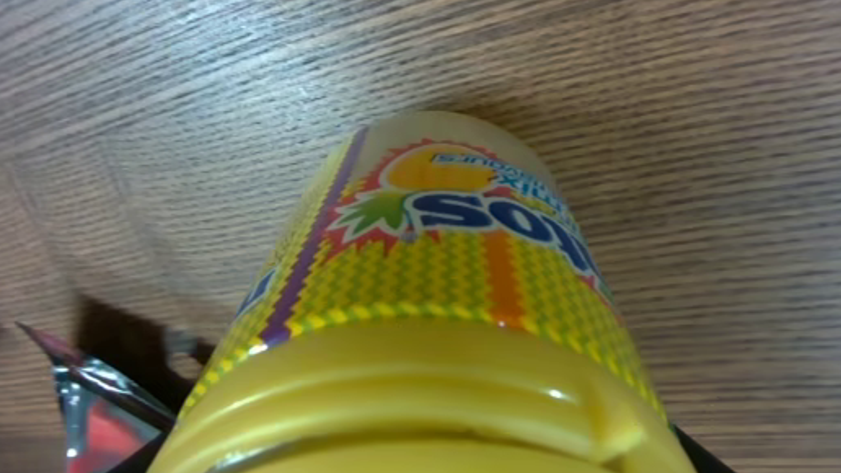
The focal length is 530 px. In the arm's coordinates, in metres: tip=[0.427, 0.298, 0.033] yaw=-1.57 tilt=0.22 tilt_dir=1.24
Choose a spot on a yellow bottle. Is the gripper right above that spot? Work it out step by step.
Yellow bottle: pixel (426, 372)
Going straight down, the gripper lands at: (461, 284)
Gap right in the image ~ 0.008 m (measured parallel to the ground, though from here the point appears left of the landing spot)
Gap up in the image ~ 0.034 m (measured parallel to the ground, though from here the point appears below the landing spot)
Image right, in the arm's axes = (cos(yaw), sin(yaw)) = (cos(-1.57), sin(-1.57)) = (0.001, -1.000)
Image up, in the arm's axes = (-sin(yaw), cos(yaw)) = (1.000, 0.001)
Move = gap right * image right + gap up * image up = 0.008 * (0.001, -1.000) + 0.034 * (1.000, 0.001) = (0.034, -0.008) m
Goal = tip + move = (0.427, 0.298) + (0.034, -0.008) = (0.461, 0.290) m
Distance to move = sqrt(0.034**2 + (-0.008)**2) = 0.035 m
Lined up (within 0.02 m)? 0.035 >= 0.02, so no
